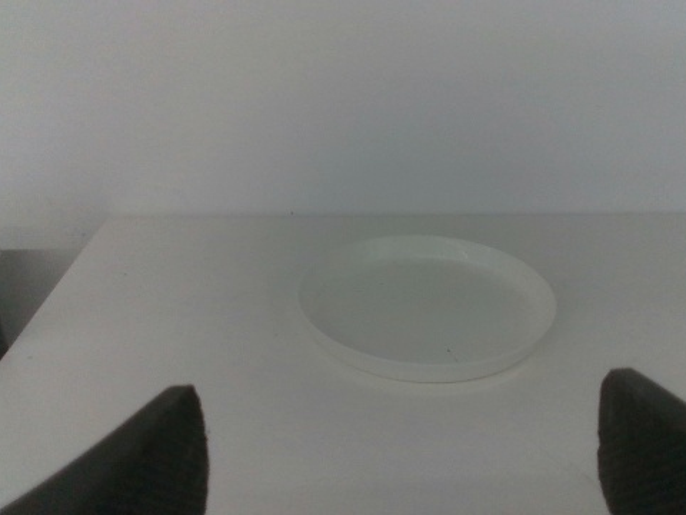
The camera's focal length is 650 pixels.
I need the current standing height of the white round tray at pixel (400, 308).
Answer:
1.8 cm.
